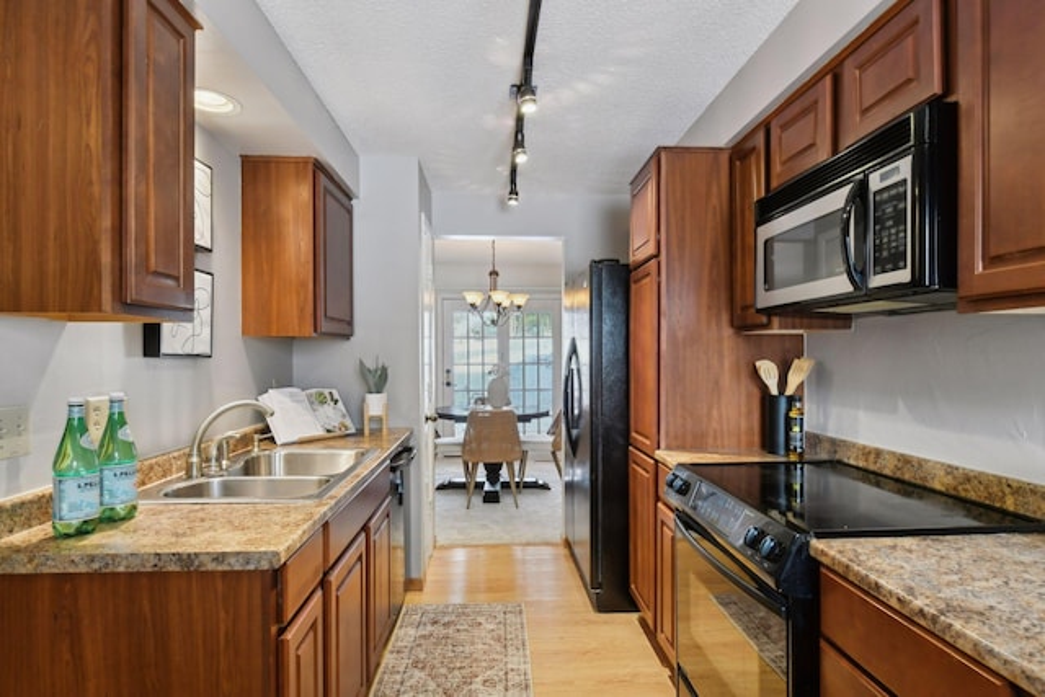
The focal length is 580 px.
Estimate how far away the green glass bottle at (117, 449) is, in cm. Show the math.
Opposite edges: (118, 393), (117, 522)
Actual size: about 30.1 cm
Apparent size = sqrt((118 - 117)^2 + (522 - 393)^2) = 129 px
Distance from the camera = focal length * actual size / apparent size = 580 * 30.1 / 129 = 135.3 cm
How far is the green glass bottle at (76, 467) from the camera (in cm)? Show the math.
Opposite edges: (76, 399), (75, 536)
Actual size: about 29.5 cm
Apparent size = sqrt((76 - 75)^2 + (536 - 399)^2) = 137 px
Distance from the camera = focal length * actual size / apparent size = 580 * 29.5 / 137 = 124.9 cm
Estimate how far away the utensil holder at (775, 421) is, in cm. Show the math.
Opposite edges: (777, 394), (775, 455)
Actual size: about 24.1 cm
Apparent size = sqrt((777 - 775)^2 + (455 - 394)^2) = 61 px
Distance from the camera = focal length * actual size / apparent size = 580 * 24.1 / 61 = 229.1 cm
